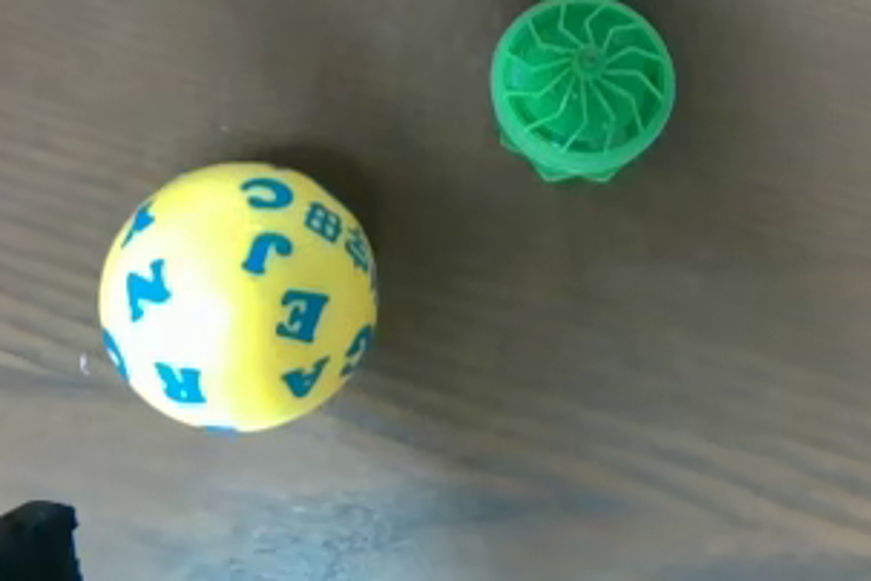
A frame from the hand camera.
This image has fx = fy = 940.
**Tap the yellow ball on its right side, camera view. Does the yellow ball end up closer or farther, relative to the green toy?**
farther

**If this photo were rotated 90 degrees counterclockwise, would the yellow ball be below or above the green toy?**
below

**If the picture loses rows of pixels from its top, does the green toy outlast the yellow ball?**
no

